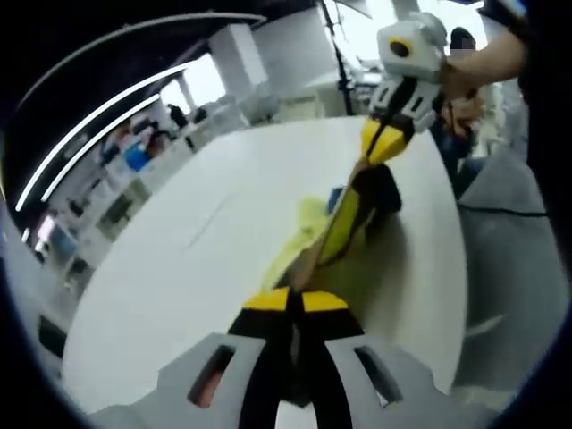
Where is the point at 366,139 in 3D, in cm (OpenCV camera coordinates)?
(7.8, -7.4, 18.3)

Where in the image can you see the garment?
(344, 219)

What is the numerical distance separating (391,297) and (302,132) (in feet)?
2.211

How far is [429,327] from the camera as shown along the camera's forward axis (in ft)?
0.551

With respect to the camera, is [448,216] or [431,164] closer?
[448,216]

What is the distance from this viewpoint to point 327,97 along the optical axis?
2096mm

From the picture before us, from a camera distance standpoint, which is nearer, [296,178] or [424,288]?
[424,288]

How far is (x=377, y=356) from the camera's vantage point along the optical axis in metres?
0.046

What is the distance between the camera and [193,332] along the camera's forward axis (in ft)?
0.832

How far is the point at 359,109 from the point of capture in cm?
214.1

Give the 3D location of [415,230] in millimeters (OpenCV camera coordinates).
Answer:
(215, 36, 285)

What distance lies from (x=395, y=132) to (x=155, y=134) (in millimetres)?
4510

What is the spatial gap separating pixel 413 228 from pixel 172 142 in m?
2.609

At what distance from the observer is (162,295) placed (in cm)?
32.8

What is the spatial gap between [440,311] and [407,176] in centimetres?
30.8

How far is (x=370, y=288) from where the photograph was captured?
24.4cm

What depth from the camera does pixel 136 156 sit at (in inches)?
64.41

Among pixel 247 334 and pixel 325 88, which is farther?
pixel 325 88
